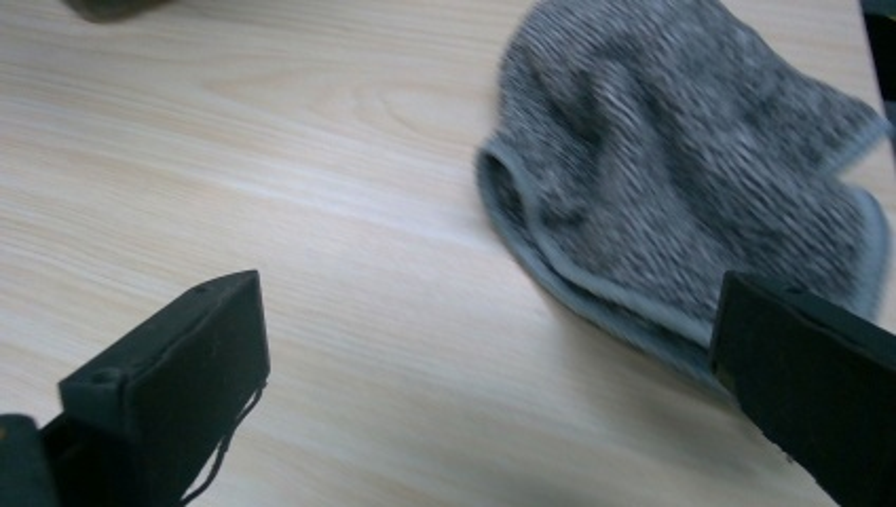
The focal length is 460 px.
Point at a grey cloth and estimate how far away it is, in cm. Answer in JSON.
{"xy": [666, 153], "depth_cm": 13.9}
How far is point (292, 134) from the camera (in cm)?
20.3
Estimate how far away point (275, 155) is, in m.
0.197
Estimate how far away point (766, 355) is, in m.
0.076
